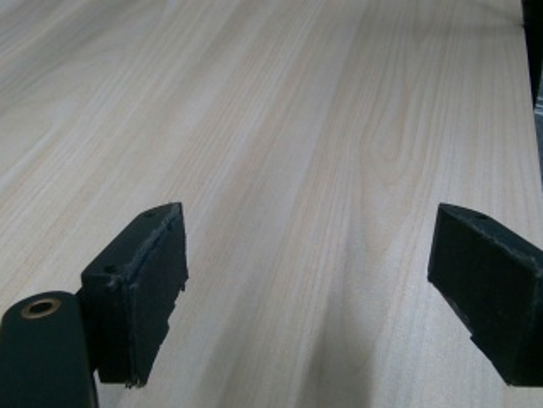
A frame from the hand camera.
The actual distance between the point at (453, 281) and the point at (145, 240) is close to 7.3cm.
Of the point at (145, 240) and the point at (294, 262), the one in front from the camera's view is the point at (145, 240).
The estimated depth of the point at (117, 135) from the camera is 17.8cm.
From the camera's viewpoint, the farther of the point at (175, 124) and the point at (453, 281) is the point at (175, 124).
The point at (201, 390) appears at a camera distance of 11.7cm.
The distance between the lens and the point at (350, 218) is 15.6cm.
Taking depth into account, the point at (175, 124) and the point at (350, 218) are 9.7cm apart.
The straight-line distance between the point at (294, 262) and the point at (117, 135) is 10.6cm.
